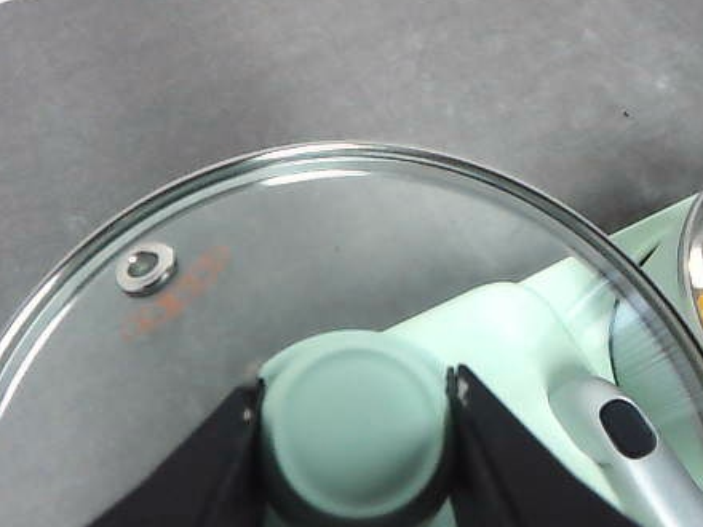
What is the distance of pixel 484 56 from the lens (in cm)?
51.6

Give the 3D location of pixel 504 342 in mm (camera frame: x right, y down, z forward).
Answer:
(39, 20, 185)

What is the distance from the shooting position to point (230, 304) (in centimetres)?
16.6

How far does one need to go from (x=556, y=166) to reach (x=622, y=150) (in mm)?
47

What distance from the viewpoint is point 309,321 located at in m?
0.168

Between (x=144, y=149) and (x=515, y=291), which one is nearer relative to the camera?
(x=515, y=291)

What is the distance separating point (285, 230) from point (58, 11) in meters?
0.442

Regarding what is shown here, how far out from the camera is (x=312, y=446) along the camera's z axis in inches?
4.24

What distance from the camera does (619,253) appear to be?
171mm

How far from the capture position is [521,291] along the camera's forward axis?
170 mm

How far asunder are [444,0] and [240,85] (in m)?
0.169

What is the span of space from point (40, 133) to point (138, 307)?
1.221 feet

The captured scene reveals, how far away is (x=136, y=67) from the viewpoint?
509mm

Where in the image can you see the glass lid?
(203, 318)

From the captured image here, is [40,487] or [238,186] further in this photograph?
[238,186]

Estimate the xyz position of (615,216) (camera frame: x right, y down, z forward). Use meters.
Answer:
(0.170, -0.030, 0.464)

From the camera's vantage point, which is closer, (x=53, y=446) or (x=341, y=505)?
(x=341, y=505)

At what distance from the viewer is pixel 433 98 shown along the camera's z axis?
50.1cm
